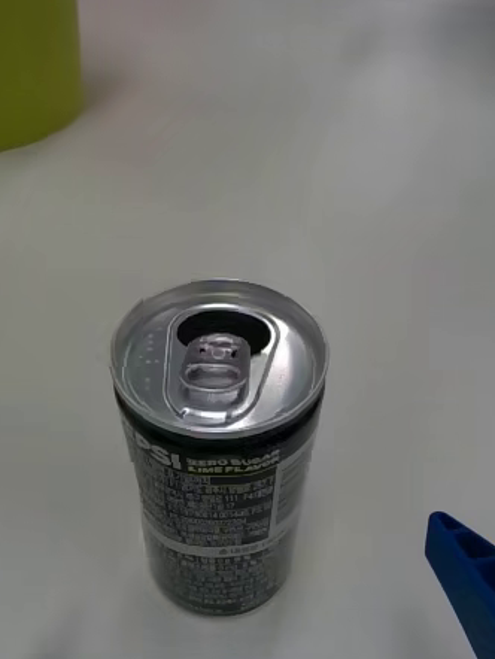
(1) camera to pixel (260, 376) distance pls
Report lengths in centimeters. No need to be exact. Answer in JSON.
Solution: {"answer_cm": 14}
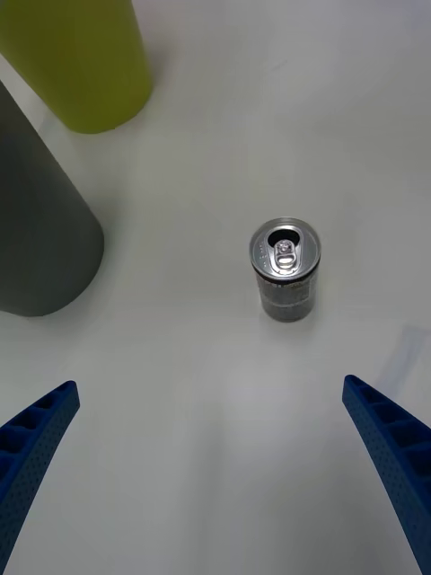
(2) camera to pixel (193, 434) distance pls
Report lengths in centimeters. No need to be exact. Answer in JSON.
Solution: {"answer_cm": 32}
